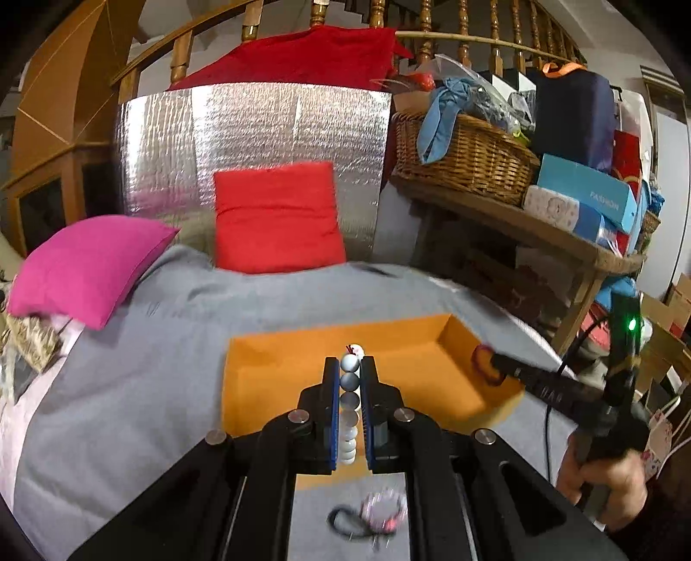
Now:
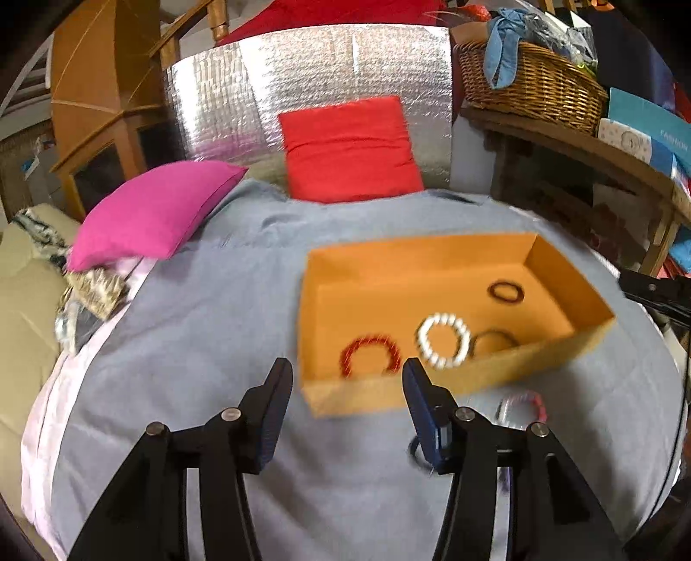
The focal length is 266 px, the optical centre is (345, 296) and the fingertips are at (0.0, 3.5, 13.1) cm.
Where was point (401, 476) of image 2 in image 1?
[322, 542]
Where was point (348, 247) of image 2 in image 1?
[268, 335]
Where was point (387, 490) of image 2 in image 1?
[310, 553]
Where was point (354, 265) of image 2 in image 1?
[273, 349]
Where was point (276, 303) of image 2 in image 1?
[201, 379]
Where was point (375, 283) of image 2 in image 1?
[293, 364]
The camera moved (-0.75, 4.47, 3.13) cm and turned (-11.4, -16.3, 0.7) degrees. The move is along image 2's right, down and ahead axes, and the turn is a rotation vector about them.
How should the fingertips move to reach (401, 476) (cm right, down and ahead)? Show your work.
In image 1: (322, 542)
Lens distortion: too large to triangulate
Estimated depth ≈ 18.2 cm
Right of the camera ≈ 4.7 cm
Down from the camera ≈ 15.1 cm
Offset = (right, down, depth) − fingertips = (4.7, 15.1, 18.2) − (0.0, 3.5, 13.1) = (4.7, 11.6, 5.1) cm
Between the fingers? no
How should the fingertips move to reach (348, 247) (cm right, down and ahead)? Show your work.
In image 1: (268, 335)
Lens distortion: too large to triangulate
Estimated depth ≈ 34.4 cm
Right of the camera = (x − centre x) × depth / focal length = (348 − 345) × 34.4 / 266 = 0.4 cm
Down from the camera = (y − centre y) × depth / focal length = (247 − 296) × 34.4 / 266 = -6.3 cm
Offset = (right, down, depth) − fingertips = (0.4, -6.3, 34.4) − (0.0, 3.5, 13.1) = (0.4, -9.8, 21.3) cm
Between the fingers? no
